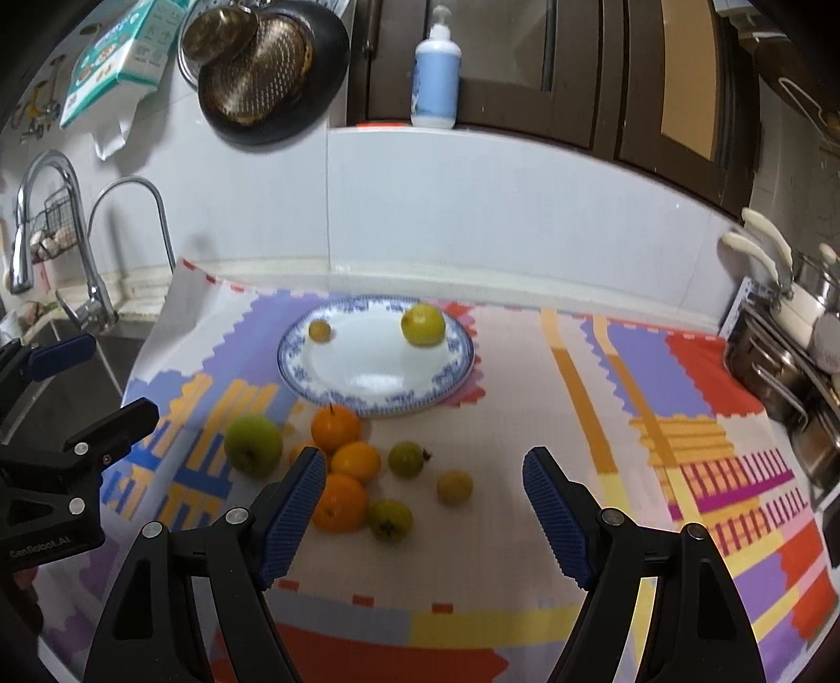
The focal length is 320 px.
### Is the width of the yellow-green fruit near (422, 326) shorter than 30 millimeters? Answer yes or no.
no

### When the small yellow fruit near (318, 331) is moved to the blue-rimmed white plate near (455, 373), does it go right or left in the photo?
right

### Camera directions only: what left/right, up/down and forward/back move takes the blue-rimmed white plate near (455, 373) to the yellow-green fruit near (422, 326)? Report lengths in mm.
left 34, up 51, forward 24

